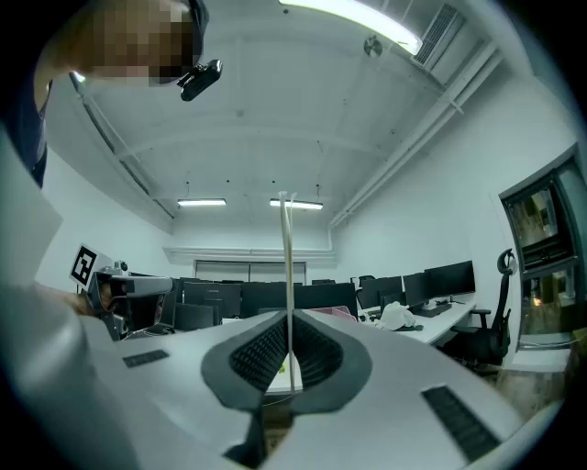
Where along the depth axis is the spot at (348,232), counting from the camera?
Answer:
3.892 m from the camera.
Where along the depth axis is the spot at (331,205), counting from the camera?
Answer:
3.912 m from the camera.
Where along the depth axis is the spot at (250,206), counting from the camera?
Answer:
3.744 m from the camera.
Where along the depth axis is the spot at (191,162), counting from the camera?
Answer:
2.249 m from the camera.
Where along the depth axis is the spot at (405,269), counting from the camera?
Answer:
1.957 m from the camera.
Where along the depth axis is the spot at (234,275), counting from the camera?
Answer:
3.859 m from the camera.
